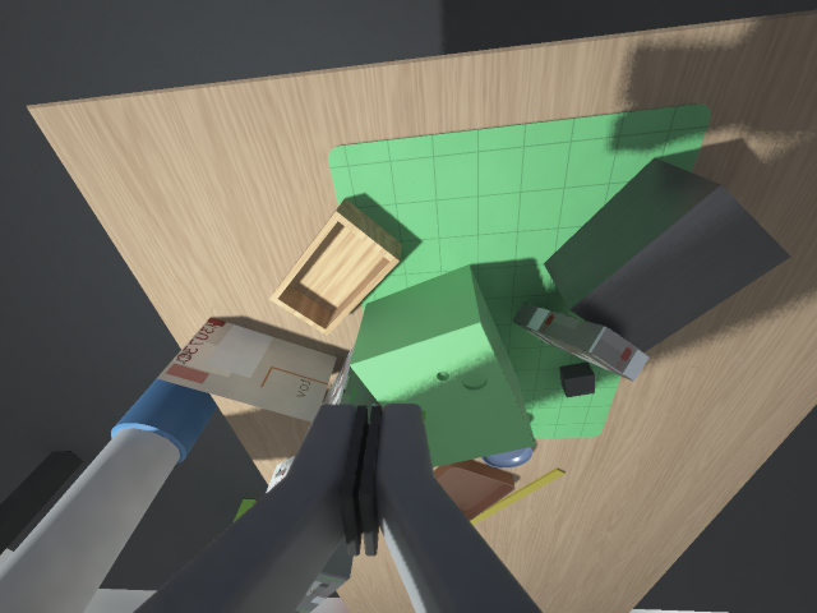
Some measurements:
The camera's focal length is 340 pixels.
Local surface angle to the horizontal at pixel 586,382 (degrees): 2°
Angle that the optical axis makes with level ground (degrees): 55°
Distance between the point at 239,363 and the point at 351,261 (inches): 5.4 in
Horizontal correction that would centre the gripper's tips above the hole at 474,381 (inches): 4.9 in
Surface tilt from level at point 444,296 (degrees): 90°
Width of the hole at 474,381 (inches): 0.7 in
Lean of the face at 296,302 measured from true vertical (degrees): 1°
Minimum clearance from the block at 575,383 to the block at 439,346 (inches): 1.6 in
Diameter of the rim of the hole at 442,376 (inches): 0.4 in
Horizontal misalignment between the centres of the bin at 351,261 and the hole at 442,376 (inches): 3.9 in
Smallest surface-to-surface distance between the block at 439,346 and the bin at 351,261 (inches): 0.5 in
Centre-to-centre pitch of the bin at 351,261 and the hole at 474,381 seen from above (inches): 4.8 in
